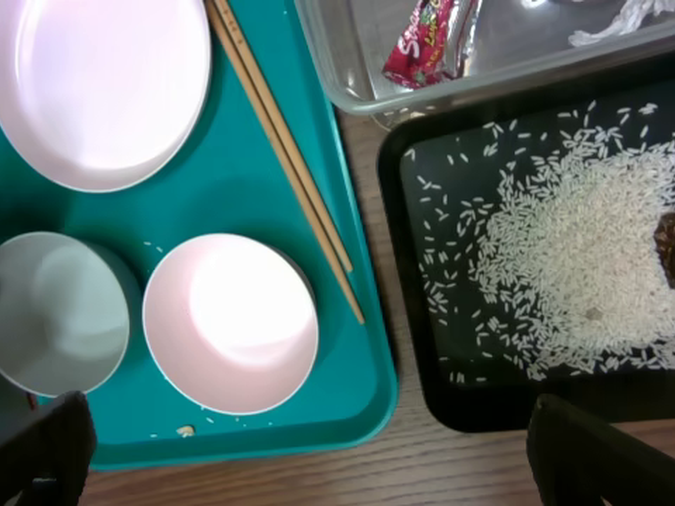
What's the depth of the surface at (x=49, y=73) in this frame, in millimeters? Depth: 329 millimeters.
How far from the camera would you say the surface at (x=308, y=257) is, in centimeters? About 31.4 centimeters from the camera.
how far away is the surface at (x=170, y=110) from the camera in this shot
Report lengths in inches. It's about 12.4 inches away.
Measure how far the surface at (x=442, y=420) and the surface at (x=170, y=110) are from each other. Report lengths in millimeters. Looks like 284 millimeters.
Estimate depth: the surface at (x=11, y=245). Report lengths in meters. Looks like 0.340 meters.
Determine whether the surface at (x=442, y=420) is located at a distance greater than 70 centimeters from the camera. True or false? false
